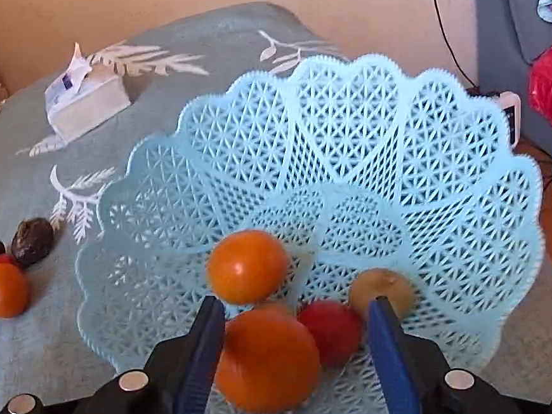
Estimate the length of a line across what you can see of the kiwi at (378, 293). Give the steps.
Actual size ≈ 2.9 cm
Edge pixels: (348, 295), (415, 291)
Size in pixels = √((415 − 348)² + (295 − 291)²) = 67 px
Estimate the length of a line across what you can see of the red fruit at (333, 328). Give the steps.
Actual size ≈ 2.7 cm
Edge pixels: (318, 299), (349, 357)
Size in pixels = √((349 − 318)² + (357 − 299)²) = 66 px
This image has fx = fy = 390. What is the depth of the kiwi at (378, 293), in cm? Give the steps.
Depth = focal length × actual size ÷ size in pixels = 390 × 2.9 ÷ 67 = 16.9 cm
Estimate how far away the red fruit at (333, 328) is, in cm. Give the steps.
Depth = focal length × actual size ÷ size in pixels = 390 × 2.7 ÷ 66 = 16.0 cm
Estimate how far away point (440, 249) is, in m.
0.18
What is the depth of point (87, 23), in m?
0.98
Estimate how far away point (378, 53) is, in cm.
131.9
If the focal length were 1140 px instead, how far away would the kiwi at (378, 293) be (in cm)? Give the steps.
Depth = focal length × actual size ÷ size in pixels = 1140 × 2.9 ÷ 67 = 49.3 cm
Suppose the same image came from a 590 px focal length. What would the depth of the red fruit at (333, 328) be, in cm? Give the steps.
Depth = focal length × actual size ÷ size in pixels = 590 × 2.7 ÷ 66 = 24.1 cm
